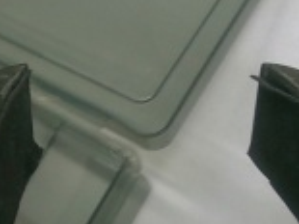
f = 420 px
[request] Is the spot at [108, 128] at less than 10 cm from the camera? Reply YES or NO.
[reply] NO
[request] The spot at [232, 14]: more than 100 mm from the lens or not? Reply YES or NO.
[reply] YES
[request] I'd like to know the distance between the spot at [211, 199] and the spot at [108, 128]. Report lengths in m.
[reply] about 0.048 m
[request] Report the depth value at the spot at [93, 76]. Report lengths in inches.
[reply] about 6.8 in
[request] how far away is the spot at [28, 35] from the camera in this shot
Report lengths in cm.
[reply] about 18.9 cm
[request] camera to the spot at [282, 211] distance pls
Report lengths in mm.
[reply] about 145 mm
